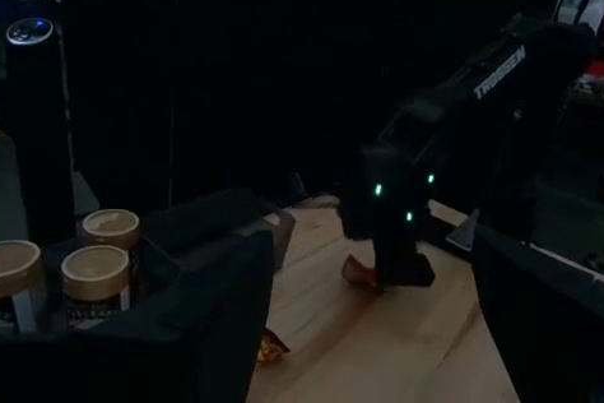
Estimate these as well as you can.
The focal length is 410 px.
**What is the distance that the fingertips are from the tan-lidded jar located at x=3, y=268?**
41.8 centimetres.

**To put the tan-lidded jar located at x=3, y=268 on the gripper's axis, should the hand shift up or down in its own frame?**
Down.

